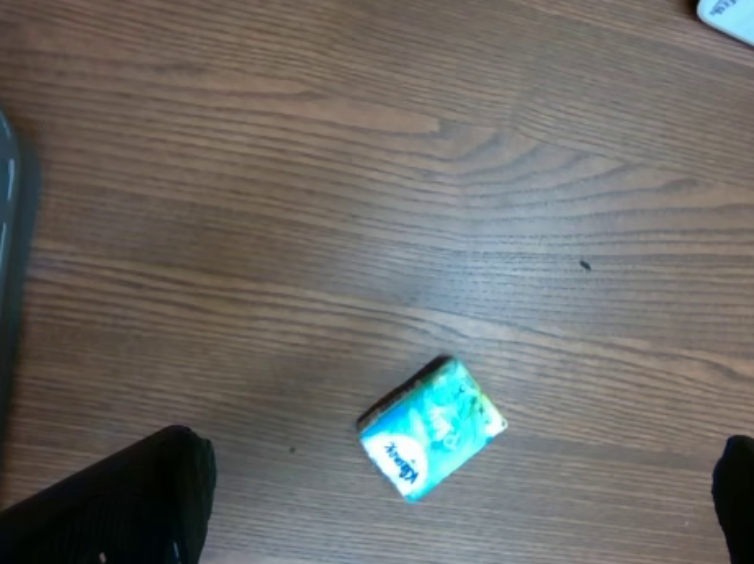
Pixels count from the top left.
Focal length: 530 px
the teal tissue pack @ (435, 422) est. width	74 millimetres
